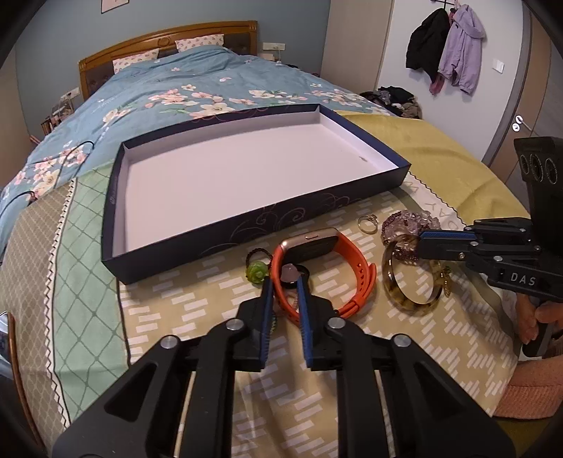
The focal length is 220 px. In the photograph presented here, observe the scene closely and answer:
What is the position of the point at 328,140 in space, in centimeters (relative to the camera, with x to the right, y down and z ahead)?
(6.2, -12.2, 28.4)

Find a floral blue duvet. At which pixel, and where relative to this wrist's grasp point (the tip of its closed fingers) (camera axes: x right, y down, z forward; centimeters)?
[176,88], offset (-41.6, -56.9, 50.6)

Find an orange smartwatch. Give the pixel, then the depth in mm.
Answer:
[355,268], 149 mm

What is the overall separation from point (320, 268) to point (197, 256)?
88 millimetres

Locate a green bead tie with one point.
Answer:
(257,273)

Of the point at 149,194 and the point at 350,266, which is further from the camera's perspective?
the point at 149,194

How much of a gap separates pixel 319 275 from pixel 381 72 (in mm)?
2160

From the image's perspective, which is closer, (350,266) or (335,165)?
(350,266)

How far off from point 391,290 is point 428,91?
6.060 ft

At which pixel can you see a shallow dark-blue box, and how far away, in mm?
[116, 197], 153 mm

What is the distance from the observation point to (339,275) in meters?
0.150

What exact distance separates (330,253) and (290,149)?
0.151 m

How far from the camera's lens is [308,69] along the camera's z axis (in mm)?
2120

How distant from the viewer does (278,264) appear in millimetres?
128

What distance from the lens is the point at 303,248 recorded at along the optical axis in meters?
0.140

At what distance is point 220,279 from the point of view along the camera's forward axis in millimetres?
140

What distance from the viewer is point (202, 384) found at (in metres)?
0.047

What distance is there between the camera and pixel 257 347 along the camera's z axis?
0.228 ft

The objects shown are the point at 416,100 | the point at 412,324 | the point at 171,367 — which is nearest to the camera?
the point at 171,367

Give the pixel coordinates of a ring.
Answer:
[368, 224]

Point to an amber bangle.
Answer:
[391,285]

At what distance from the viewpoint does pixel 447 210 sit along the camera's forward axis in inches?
8.32

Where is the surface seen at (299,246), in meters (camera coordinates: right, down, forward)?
(0.010, 0.013, 0.137)
